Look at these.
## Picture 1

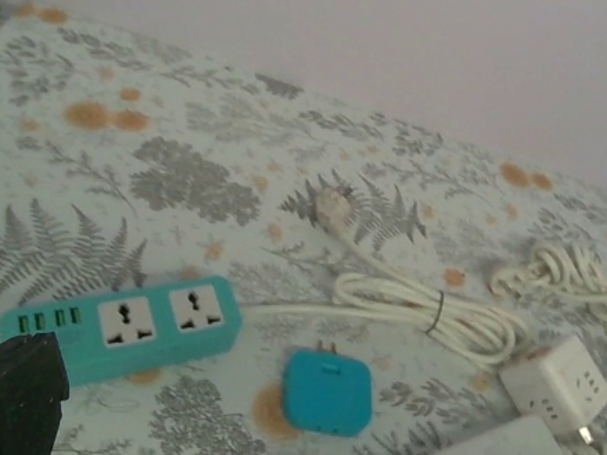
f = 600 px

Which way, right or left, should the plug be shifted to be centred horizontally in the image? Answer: Left
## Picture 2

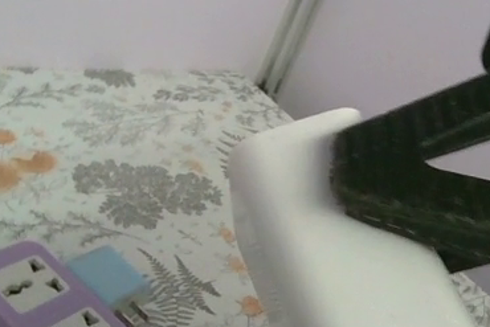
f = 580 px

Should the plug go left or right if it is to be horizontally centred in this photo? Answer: Right
